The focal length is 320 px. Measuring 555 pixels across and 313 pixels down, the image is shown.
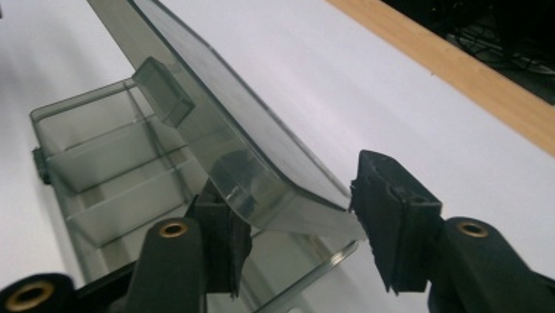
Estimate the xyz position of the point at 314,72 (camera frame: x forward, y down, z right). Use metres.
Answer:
(0.326, -0.086, 0.037)

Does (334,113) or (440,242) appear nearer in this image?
(440,242)

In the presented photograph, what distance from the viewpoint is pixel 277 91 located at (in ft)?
1.000

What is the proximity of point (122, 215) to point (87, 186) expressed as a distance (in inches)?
2.10

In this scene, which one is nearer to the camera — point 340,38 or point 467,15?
point 340,38

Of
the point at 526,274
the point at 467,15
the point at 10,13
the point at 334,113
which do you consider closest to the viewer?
the point at 526,274

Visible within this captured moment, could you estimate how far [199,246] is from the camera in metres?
0.062

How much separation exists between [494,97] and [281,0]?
27.8 cm

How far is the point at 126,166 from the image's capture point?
236 mm

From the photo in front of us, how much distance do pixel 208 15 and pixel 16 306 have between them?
1.263ft

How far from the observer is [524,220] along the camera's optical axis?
0.765 feet

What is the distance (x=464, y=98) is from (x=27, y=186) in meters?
0.383

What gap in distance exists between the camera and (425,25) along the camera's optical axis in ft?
4.811

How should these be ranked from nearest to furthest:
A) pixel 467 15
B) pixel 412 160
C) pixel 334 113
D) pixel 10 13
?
pixel 412 160, pixel 334 113, pixel 10 13, pixel 467 15

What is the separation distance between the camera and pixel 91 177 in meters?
0.223

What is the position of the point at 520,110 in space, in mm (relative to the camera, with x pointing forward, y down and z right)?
(336, -49, 259)

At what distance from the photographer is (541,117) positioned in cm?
33.1

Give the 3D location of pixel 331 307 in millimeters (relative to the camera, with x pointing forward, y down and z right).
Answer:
(192, 91, 33)

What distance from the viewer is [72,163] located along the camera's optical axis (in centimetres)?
20.5

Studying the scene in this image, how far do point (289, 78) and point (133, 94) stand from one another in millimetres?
147

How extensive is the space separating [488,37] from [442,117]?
5.618 feet

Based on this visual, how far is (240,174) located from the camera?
0.072 meters

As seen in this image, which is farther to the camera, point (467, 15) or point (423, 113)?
point (467, 15)
